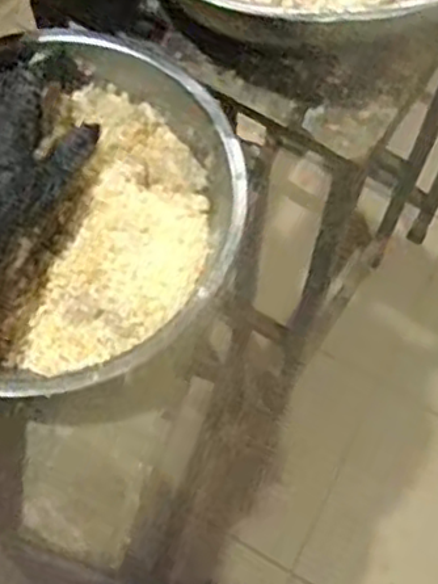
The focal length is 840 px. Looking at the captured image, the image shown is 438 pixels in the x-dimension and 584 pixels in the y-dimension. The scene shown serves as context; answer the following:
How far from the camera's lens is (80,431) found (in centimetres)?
52.3

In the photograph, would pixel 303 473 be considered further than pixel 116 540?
Yes

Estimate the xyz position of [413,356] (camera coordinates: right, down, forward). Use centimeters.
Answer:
(28.7, 9.3, 127.2)

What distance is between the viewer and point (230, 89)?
0.599 meters

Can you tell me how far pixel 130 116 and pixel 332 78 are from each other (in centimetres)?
15.3

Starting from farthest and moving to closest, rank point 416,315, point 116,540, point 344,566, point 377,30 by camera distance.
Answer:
1. point 416,315
2. point 344,566
3. point 377,30
4. point 116,540

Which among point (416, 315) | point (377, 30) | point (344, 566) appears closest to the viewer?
point (377, 30)

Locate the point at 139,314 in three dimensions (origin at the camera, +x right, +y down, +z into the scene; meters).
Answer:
(-0.048, 0.013, 0.506)

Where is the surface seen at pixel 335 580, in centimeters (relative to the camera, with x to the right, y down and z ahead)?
(15.7, 39.1, 119.6)

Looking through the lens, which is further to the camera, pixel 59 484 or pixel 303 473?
pixel 303 473

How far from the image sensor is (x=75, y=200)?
52.7 cm

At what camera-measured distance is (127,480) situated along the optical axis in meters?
0.514

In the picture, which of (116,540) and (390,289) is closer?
(116,540)

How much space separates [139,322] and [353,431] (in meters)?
0.811

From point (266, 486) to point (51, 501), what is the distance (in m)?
0.757

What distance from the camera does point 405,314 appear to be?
4.368ft

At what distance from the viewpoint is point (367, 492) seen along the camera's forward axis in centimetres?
123.0

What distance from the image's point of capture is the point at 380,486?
123.2 centimetres

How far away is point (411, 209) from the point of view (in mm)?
1310

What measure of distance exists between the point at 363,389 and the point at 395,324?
4.47 inches

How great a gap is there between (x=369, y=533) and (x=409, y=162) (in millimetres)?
522

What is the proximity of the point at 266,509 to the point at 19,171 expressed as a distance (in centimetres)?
86.0

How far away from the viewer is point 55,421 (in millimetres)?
522
